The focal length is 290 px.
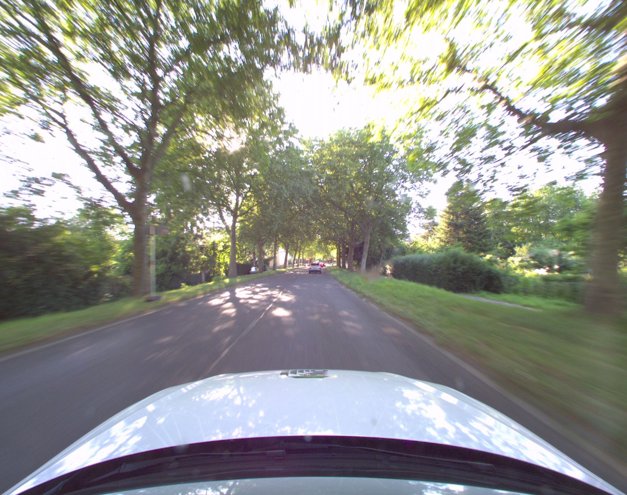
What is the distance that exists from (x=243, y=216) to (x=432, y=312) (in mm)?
24035

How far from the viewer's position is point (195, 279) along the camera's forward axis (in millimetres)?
33805

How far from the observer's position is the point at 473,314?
712 centimetres

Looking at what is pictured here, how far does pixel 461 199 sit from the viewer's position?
1379 cm

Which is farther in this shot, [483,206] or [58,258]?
[58,258]

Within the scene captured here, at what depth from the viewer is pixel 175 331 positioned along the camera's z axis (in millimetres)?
6324

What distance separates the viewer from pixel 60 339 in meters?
5.63

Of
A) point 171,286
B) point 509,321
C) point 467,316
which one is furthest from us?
point 171,286

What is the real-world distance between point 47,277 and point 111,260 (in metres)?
8.05

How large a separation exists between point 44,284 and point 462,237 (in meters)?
57.2

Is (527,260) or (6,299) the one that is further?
(527,260)

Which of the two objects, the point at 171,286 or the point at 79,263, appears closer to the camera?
the point at 79,263

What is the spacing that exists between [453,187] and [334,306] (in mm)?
10312

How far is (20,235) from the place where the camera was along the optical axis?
1081 centimetres

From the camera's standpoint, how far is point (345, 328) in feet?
21.5

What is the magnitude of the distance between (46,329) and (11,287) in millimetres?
9678

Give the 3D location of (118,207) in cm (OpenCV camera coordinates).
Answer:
(-1032, -207, 1498)

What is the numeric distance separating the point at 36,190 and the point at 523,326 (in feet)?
49.3

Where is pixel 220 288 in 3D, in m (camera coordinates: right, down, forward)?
(-5.55, 2.40, 16.87)

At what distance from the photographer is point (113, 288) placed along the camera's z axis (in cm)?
1995

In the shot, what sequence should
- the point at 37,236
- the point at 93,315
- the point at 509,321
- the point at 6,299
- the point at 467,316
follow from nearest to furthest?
the point at 509,321, the point at 467,316, the point at 93,315, the point at 6,299, the point at 37,236

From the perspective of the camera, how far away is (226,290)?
54.1 ft

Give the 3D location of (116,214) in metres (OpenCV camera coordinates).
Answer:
(-10.42, -1.72, 14.92)
